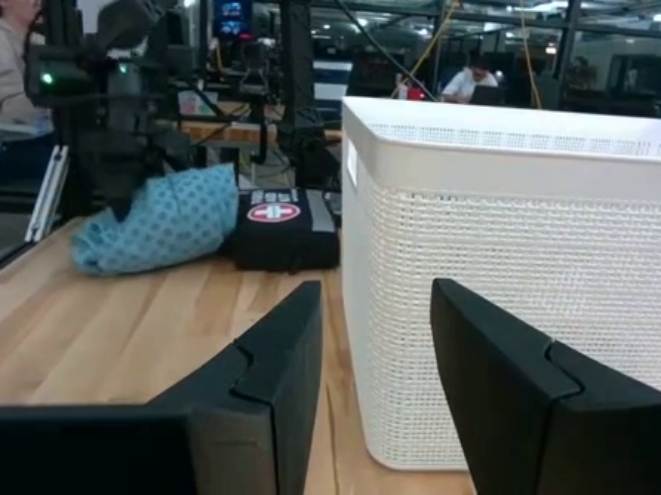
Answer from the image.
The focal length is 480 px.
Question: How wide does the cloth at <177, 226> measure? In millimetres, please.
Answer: 99

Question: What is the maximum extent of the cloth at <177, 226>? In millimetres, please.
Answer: 197

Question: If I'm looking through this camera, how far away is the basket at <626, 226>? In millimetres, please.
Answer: 235

